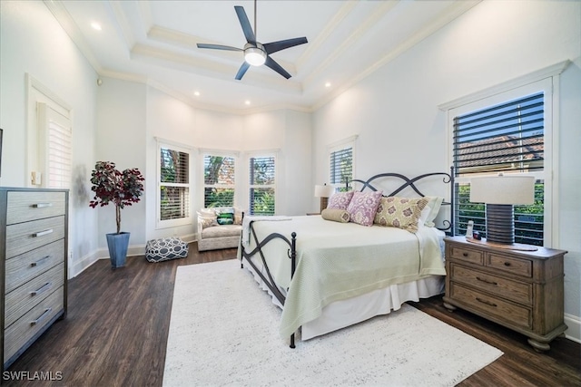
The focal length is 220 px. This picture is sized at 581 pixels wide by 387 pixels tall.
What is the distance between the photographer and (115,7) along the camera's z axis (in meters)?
2.88

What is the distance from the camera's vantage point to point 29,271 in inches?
63.9

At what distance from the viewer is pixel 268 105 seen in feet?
18.7

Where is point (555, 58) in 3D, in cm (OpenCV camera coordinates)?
(234, -120, 198)

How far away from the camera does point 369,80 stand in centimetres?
401

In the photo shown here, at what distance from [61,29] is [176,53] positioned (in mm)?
1474

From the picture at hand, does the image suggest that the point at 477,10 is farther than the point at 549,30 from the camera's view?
Yes

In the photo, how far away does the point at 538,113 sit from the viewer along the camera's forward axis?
208cm

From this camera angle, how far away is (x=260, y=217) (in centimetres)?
331

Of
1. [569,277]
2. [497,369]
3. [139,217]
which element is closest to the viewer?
[497,369]

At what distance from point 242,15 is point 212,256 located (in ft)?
12.4

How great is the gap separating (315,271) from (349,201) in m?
1.86

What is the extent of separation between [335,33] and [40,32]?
12.0 feet

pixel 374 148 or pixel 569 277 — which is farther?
pixel 374 148

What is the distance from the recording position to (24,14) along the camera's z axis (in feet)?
7.37

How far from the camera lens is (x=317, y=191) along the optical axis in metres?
4.65

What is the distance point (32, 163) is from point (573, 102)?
5206 millimetres

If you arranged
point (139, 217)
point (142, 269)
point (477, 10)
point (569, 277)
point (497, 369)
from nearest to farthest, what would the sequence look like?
point (497, 369) → point (569, 277) → point (477, 10) → point (142, 269) → point (139, 217)

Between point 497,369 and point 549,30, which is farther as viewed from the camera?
point 549,30

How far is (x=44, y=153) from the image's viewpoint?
102 inches

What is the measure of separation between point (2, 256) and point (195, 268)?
2342 mm

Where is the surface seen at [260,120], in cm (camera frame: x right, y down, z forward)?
(-77, -192, 585)

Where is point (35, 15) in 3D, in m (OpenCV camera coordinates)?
(-2.74, -1.92, 2.42)
